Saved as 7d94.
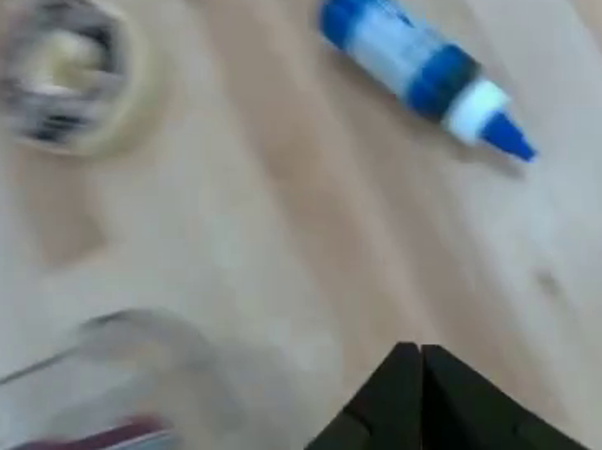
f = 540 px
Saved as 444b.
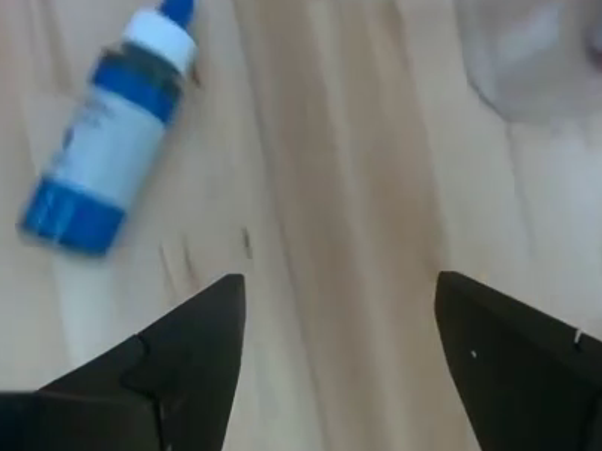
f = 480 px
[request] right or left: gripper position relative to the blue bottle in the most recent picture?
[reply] right
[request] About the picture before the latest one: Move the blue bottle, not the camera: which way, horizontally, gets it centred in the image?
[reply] left
